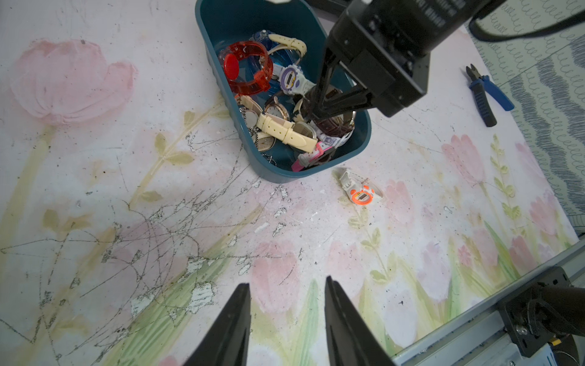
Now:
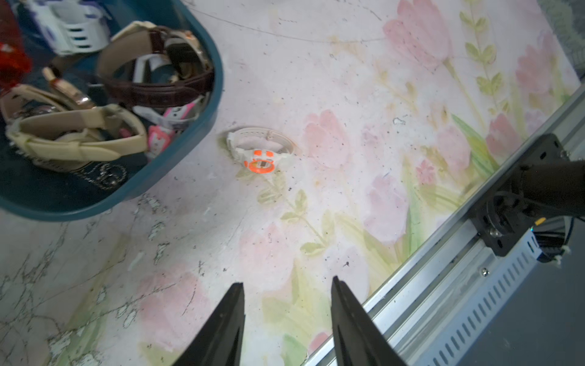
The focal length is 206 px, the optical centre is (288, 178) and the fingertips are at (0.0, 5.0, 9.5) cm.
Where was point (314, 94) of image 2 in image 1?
[395, 168]
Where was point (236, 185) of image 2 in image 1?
[336, 205]
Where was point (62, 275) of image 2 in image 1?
[215, 214]
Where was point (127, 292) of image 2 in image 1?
[249, 248]
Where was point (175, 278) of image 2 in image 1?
[282, 252]
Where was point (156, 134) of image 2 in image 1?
[316, 149]
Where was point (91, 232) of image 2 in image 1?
[242, 194]
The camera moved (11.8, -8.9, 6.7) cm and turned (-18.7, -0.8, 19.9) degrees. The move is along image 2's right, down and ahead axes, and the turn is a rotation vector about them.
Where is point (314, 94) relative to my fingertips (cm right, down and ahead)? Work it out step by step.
In image 1: (395, 168)
Lens distortion: small
Without the rotation = (395, 168) rotated by (18.7, 0.8, -19.9) degrees = (387, 56)
Disparity in x = 387 - 314 = 73 px
Pixels from centre = 387 - 288 = 99 px
Depth = (focal length * move right - pixels from centre * move ahead) / disparity = (206 * 11.8 - 99 * 6.7) / 73 = (2430.8 - 663.3) / 73 = 1767.5 / 73 = 24.2 cm
Right of the camera ≈ 3.1 cm
Down from the camera ≈ -9.2 cm
Offset = (right, down, depth) - fingertips = (3.1, -9.2, 24.2) - (0.0, 5.0, 9.5) = (3.1, -14.2, 14.7) cm
Is that point where the fingertips would close? no
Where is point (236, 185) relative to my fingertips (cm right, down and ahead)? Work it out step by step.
In image 1: (336, 205)
Lens distortion: small
Without the rotation = (336, 205) rotated by (18.7, 0.8, -19.9) degrees = (335, 119)
Disparity in x = 335 - 236 = 99 px
Pixels from centre = 335 - 288 = 47 px
Depth = (focal length * move right - pixels from centre * move ahead) / disparity = (206 * 11.8 - 47 * 6.7) / 99 = (2430.8 - 314.9) / 99 = 2115.9 / 99 = 21.4 cm
Right of the camera = (x - centre x) * depth / focal length = (236 - 288) * 21.4 / 206 = -5.4 cm
Down from the camera = (y - centre y) * depth / focal length = (185 - 178) * 21.4 / 206 = 0.7 cm
Offset = (right, down, depth) - fingertips = (-5.4, 0.7, 21.4) - (0.0, 5.0, 9.5) = (-5.4, -4.3, 11.9) cm
Is that point where the fingertips would close? no
